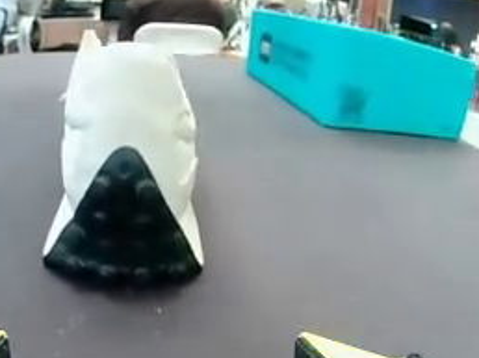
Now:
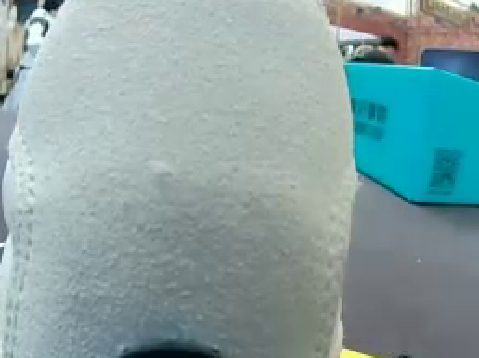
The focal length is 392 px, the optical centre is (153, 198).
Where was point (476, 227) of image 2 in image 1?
[378, 148]
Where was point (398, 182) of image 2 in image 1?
[314, 110]
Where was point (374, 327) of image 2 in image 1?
[263, 198]
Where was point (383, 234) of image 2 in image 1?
[291, 148]
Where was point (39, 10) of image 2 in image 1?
out of view
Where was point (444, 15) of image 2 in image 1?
out of view
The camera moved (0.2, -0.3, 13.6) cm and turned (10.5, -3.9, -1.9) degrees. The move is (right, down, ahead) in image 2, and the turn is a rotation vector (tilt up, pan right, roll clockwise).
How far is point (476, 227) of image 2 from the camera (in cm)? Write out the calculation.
Match in image 1: (378, 148)
Lens distortion: too large to triangulate
Depth by eye ≈ 28.4 cm
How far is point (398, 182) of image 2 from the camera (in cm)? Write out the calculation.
Match in image 1: (314, 110)
Lens distortion: too large to triangulate
Depth by eye ≈ 36.6 cm
